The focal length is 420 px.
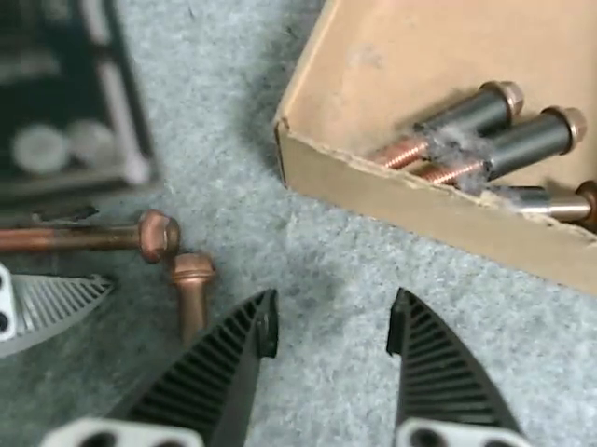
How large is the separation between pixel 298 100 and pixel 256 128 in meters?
0.053

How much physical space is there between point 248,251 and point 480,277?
9.0cm

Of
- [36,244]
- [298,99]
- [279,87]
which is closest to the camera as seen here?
[298,99]

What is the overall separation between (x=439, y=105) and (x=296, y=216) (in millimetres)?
83

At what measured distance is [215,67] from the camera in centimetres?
19.3

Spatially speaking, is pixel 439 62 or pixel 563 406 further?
pixel 439 62

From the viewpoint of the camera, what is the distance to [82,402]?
0.145 meters

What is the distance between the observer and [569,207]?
0.159 metres

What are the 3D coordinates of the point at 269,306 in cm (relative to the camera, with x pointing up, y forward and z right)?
(-2.3, 11.6, -1.1)

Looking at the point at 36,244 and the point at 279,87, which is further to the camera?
the point at 279,87

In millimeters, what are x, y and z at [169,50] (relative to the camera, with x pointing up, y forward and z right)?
(80, 195, -65)

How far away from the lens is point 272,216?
6.67 inches

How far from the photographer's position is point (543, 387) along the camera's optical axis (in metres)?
0.149

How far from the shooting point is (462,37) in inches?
7.90

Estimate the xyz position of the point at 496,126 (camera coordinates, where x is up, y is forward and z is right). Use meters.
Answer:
(0.040, 0.173, 0.077)

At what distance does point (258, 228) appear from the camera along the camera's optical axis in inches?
6.59

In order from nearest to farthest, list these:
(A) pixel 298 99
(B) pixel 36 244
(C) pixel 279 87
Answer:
(A) pixel 298 99 < (B) pixel 36 244 < (C) pixel 279 87

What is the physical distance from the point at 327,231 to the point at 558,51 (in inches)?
5.60

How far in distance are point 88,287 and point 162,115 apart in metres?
0.079

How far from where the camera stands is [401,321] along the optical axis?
0.113 m

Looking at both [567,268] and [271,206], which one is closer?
[567,268]

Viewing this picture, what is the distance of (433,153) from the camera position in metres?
0.162

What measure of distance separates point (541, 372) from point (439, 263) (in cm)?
5.1
